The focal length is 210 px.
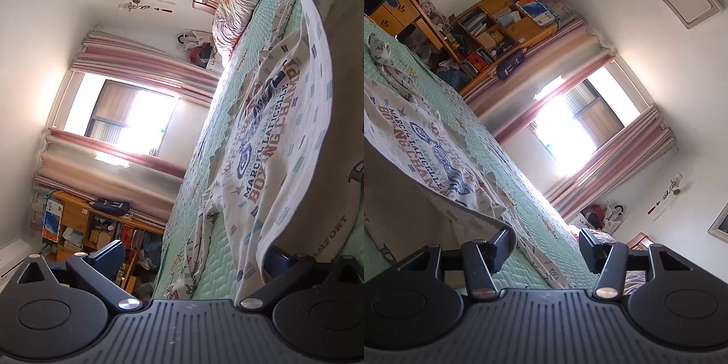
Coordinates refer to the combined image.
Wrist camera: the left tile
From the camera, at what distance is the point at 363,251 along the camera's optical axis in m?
0.070

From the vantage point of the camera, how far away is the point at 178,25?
2.119 meters

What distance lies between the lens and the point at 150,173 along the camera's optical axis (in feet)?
8.272

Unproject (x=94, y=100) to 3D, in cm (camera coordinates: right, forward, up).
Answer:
(-148.0, 313.3, 137.7)

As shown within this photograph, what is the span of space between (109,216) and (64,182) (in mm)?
893

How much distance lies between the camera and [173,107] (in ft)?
8.554

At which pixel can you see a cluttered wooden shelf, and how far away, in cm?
(90, 223), 236.3 cm

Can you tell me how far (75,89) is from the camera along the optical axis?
2.502 meters

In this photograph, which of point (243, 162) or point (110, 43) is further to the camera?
point (110, 43)

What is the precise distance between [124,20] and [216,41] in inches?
65.67

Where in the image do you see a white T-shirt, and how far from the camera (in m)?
(269,156), 0.217 m

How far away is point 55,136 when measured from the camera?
8.145ft

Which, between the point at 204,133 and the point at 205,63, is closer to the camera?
the point at 204,133

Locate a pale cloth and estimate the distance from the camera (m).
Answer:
(362, 146), 0.086 m

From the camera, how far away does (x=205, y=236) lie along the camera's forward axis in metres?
0.360

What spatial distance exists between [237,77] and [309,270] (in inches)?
31.39

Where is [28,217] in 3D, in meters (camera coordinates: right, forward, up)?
(-2.395, 2.567, -0.513)

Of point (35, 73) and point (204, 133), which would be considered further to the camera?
point (35, 73)

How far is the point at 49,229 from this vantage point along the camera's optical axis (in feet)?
7.351

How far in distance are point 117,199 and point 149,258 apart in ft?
2.635
